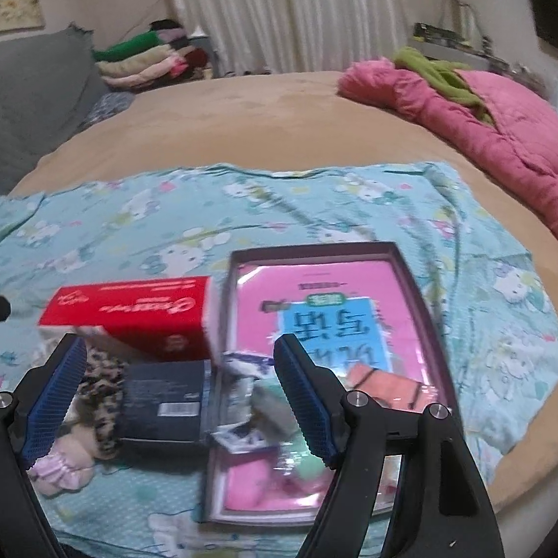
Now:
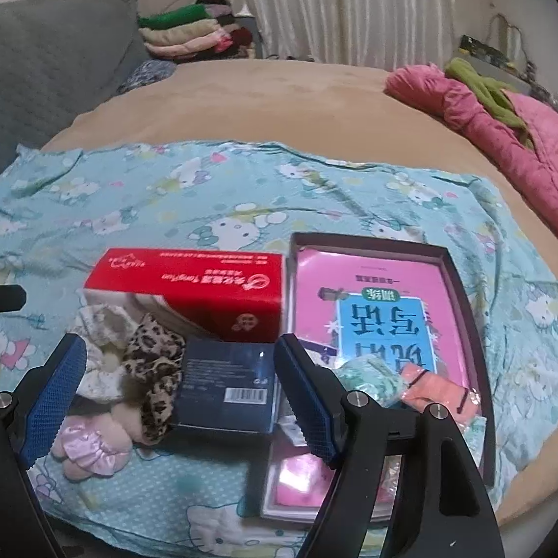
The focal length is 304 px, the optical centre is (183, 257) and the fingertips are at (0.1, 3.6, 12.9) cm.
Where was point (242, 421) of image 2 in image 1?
[177, 432]
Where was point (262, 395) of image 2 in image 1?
[193, 408]
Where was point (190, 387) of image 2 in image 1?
[130, 405]
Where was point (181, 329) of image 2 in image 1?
[123, 354]
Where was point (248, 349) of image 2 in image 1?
[182, 367]
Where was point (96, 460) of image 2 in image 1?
[62, 475]
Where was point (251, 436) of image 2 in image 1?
[187, 446]
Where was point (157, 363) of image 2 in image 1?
[97, 385]
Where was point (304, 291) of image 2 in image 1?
[245, 306]
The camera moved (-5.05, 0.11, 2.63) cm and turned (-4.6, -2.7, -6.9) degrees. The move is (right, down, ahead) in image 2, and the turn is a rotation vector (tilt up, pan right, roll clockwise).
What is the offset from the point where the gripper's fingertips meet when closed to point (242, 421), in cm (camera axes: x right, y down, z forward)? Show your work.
In image 1: (177, 432)
Lens distortion: too large to triangulate
Depth ≈ 18.2 cm
Right of the camera ≈ 4.0 cm
Down from the camera ≈ 11.2 cm
From the fingertips = (right, down, depth) − fingertips = (4.0, 11.2, 18.2) − (0.1, 3.6, 12.9) = (3.9, 7.6, 5.3) cm
If I closed now, would that point be between the fingertips? no
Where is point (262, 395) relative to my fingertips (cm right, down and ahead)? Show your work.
In image 1: (193, 408)
Lens distortion: too large to triangulate
Depth ≈ 19.2 cm
Right of the camera ≈ 5.5 cm
Down from the camera ≈ 9.7 cm
From the fingertips = (right, down, depth) − fingertips = (5.5, 9.7, 19.2) − (0.1, 3.6, 12.9) = (5.4, 6.1, 6.3) cm
If I closed now, would that point be between the fingertips? no
